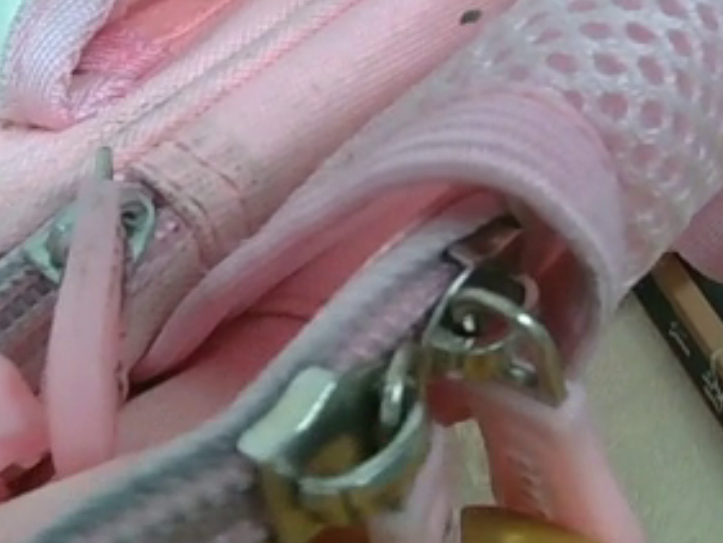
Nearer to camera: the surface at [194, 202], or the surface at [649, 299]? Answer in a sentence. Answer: Comparing the surface at [194, 202] with the surface at [649, 299], the nearer to the camera is the surface at [194, 202].
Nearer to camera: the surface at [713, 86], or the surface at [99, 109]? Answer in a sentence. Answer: Comparing the surface at [713, 86] with the surface at [99, 109], the nearer to the camera is the surface at [713, 86].
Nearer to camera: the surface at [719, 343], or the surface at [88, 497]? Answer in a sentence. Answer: Comparing the surface at [719, 343] with the surface at [88, 497], the nearer to the camera is the surface at [88, 497].
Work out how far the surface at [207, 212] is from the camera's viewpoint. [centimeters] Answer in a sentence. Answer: In camera coordinates, the surface at [207, 212] has a depth of 11.1 centimetres.
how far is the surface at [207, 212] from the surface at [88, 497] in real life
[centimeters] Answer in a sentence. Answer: Taking depth into account, the surface at [88, 497] and the surface at [207, 212] are 5.0 centimetres apart.
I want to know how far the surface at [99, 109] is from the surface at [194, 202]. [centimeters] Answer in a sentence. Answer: The estimated distance from the surface at [194, 202] to the surface at [99, 109] is 2.5 centimetres.
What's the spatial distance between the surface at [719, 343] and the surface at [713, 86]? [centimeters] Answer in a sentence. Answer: The actual distance between the surface at [719, 343] and the surface at [713, 86] is close to 13.5 centimetres.
